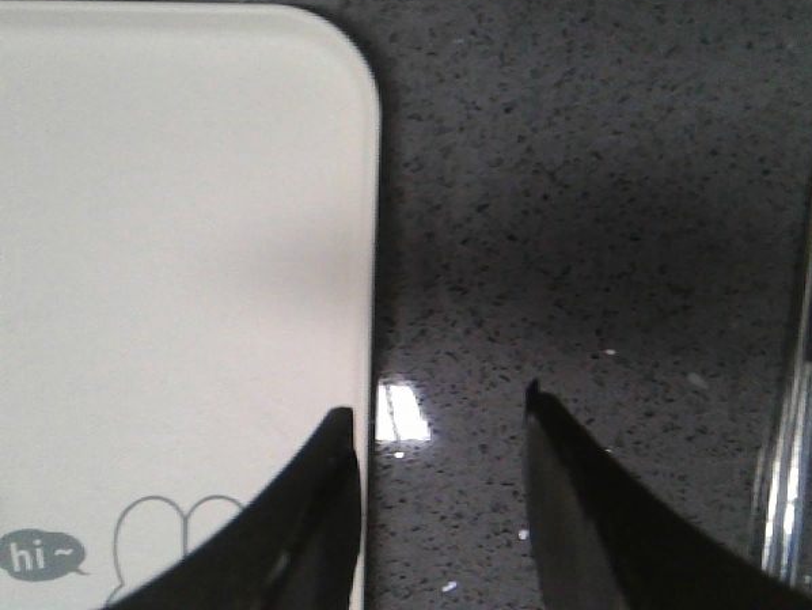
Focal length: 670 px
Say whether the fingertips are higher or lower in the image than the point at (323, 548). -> higher
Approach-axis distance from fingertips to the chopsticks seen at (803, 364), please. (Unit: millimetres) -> 102 millimetres
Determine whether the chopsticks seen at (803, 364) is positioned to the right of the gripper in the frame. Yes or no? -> yes
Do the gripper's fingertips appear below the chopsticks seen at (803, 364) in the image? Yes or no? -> yes
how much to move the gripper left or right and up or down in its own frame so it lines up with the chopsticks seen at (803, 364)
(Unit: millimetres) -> right: 120 millimetres, down: 38 millimetres
